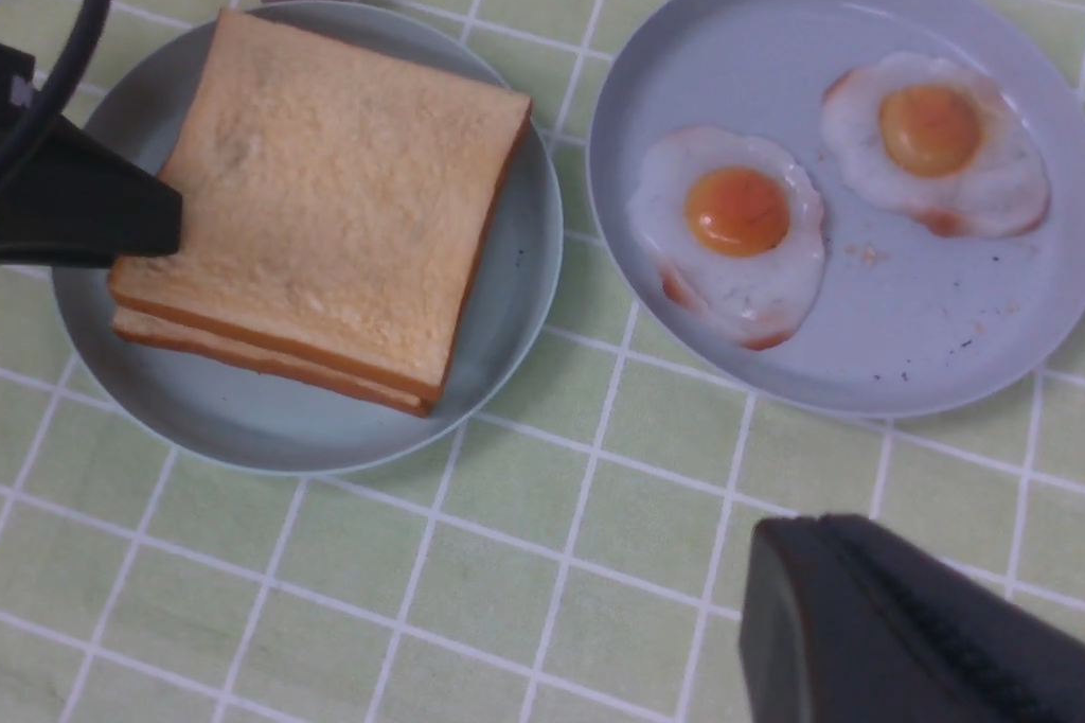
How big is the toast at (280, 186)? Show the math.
Actual size ≈ 11.1 cm
Endpoints: (172, 153), (480, 248)
Size in the image = √((480 − 172)² + (248 − 153)²) = 322 px
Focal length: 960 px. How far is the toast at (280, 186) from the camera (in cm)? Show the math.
Depth = focal length × actual size ÷ size in the image = 960 × 11.1 ÷ 322 = 33.1 cm
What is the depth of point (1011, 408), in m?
0.345
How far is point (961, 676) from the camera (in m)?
0.081
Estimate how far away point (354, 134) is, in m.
0.335
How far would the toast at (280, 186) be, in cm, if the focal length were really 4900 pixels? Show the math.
Depth = focal length × actual size ÷ size in the image = 4900 × 11.1 ÷ 322 = 168.9 cm
